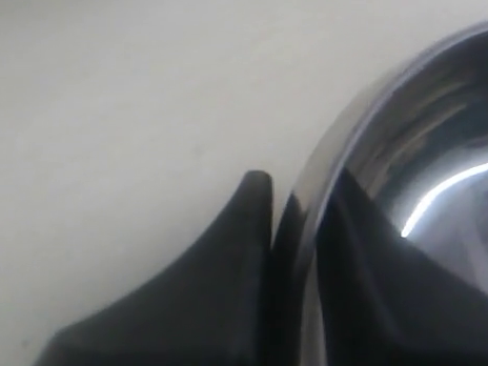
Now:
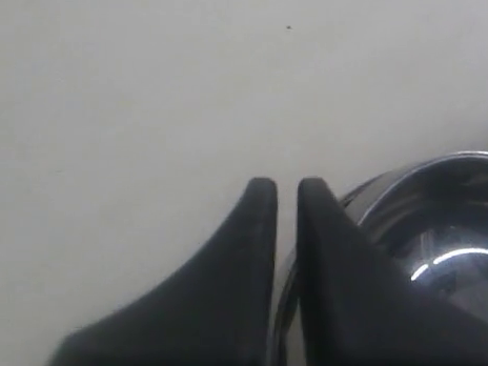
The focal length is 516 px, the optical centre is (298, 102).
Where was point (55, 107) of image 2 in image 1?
out of view
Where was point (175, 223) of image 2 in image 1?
[100, 118]
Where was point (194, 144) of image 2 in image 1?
[141, 5]
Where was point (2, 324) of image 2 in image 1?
out of view
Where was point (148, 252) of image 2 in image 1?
[54, 158]
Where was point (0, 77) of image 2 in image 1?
out of view
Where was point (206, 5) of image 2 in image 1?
out of view
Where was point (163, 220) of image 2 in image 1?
[82, 111]
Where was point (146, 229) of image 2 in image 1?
[54, 123]
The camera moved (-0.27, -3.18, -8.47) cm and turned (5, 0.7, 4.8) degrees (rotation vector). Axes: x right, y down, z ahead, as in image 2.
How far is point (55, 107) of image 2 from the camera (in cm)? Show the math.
Same point in image 1: out of view, so can't triangulate
Depth by eye ≈ 24.3 cm
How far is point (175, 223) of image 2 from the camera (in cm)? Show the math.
Same point in image 1: (100, 118)
Lens distortion: small
Corrected for the turn = (100, 118) rotated by (-5, -0.7, -4.8) degrees = (95, 180)
Parallax in x = 95 − 175 = -80 px
Pixels from centre = 95 − 298 = -203 px
Depth = (focal length × move right − pixels from centre × move ahead) ÷ parallax = (516 × (-0.27) − (-203) × (-8.47)) ÷ (-80) = (-139.32 − 1719.41) ÷ (-80) = -1858.73 ÷ (-80) = 23.2 cm
